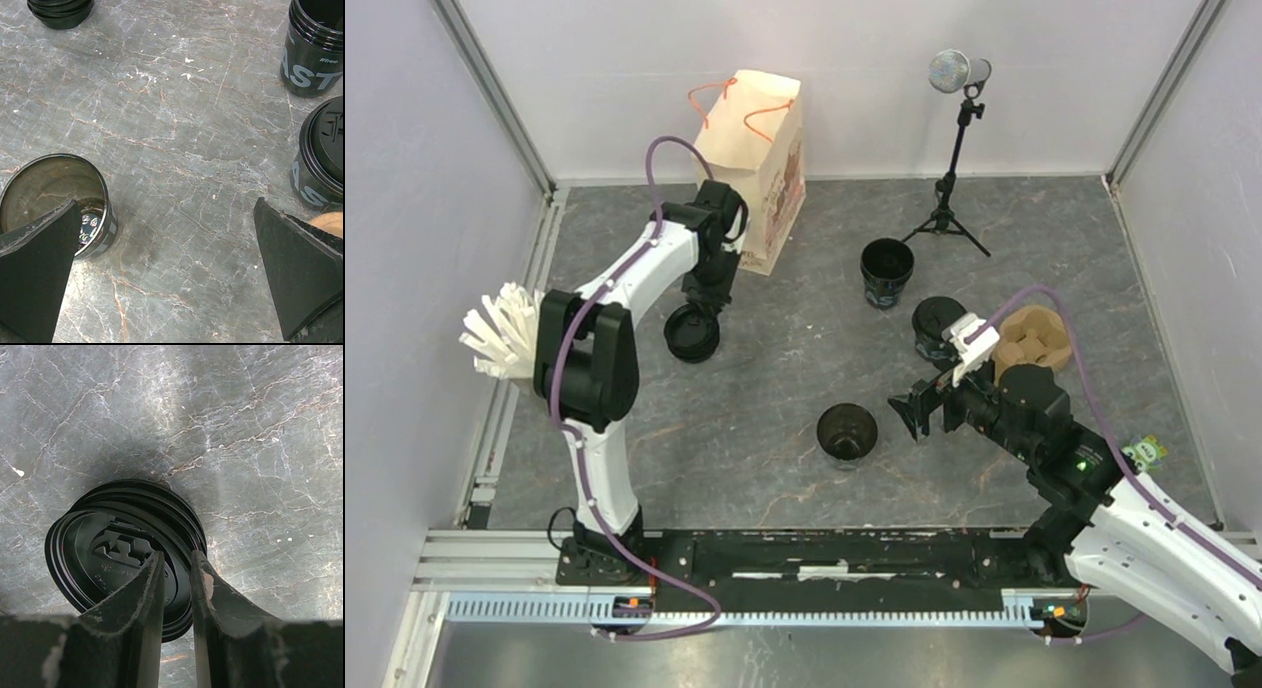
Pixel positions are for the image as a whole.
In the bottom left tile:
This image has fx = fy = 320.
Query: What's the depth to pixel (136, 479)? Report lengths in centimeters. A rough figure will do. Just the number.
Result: 20
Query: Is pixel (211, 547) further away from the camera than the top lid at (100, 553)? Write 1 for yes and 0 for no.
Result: 1
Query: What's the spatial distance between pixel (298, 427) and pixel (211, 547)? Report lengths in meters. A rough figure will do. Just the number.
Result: 0.10
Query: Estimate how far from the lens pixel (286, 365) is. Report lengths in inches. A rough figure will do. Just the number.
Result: 6
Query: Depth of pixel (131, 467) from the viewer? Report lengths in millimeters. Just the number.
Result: 196
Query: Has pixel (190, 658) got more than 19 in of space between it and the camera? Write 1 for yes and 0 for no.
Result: 0
